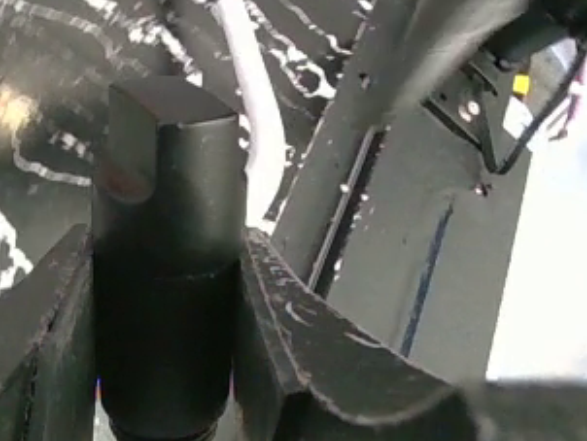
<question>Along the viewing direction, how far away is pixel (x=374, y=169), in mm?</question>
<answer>469 mm</answer>
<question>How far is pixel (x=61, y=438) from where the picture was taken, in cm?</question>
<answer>8.5 cm</answer>
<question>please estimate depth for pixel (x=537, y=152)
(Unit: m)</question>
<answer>0.580 m</answer>
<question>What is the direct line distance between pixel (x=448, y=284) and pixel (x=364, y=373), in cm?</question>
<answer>40.2 cm</answer>
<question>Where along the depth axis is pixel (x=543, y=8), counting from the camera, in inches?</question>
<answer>20.2 in</answer>
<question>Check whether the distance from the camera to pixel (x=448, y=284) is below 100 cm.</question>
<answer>yes</answer>
